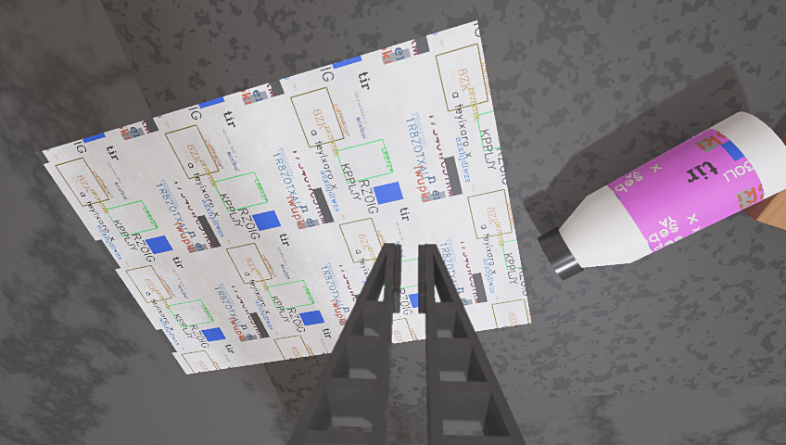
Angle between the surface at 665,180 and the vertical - 33°
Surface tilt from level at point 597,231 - 44°
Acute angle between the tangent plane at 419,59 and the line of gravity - 90°
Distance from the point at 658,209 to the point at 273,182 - 0.224 meters
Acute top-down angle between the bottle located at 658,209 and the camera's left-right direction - 38°
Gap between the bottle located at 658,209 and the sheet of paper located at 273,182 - 0.017 meters
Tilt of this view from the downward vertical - 29°
